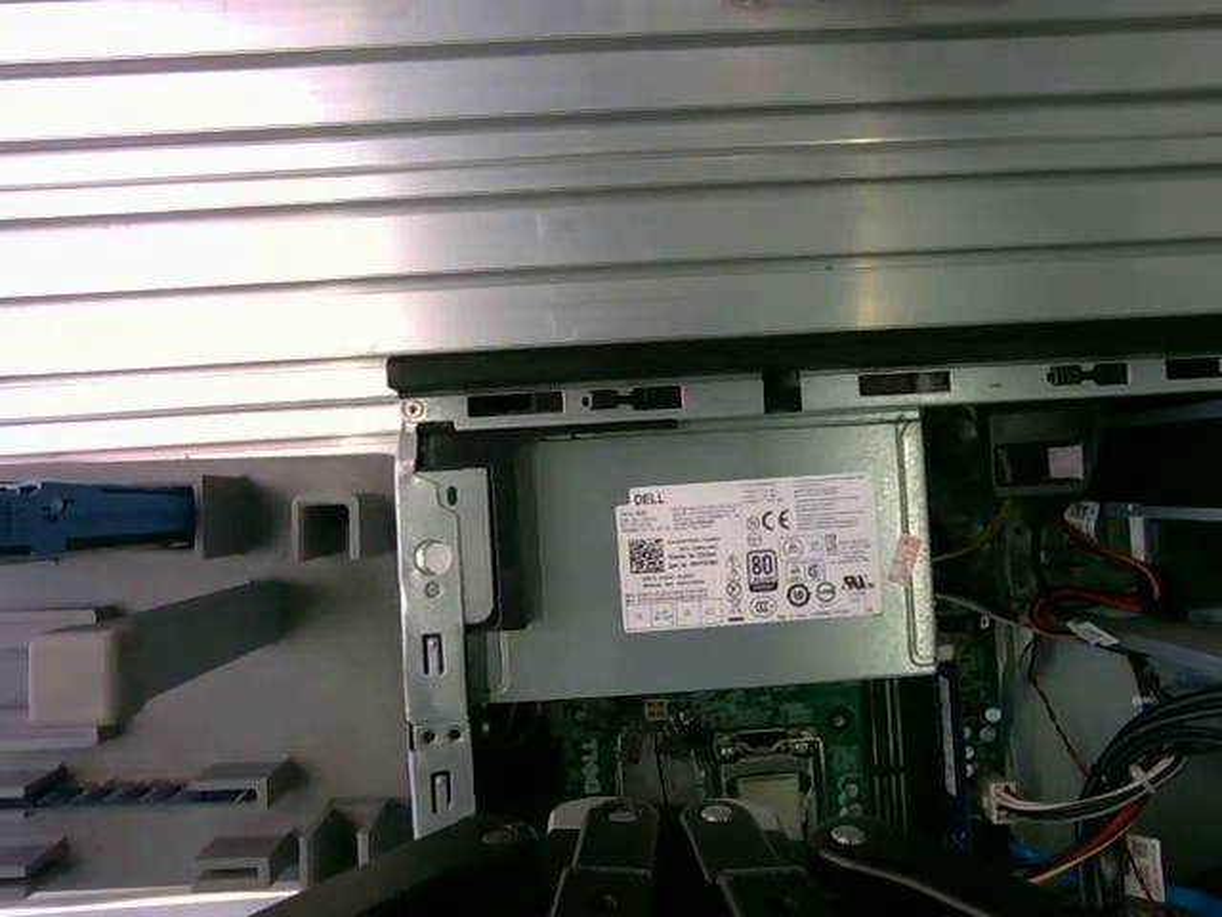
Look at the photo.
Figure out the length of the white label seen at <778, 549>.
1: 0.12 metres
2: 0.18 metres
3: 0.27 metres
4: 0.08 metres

4

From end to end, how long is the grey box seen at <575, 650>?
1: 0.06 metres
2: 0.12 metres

2

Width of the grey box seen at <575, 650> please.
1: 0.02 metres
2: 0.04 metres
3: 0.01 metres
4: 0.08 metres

4

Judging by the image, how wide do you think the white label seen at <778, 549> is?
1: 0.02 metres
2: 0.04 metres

2

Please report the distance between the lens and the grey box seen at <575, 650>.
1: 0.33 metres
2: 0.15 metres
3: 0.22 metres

3

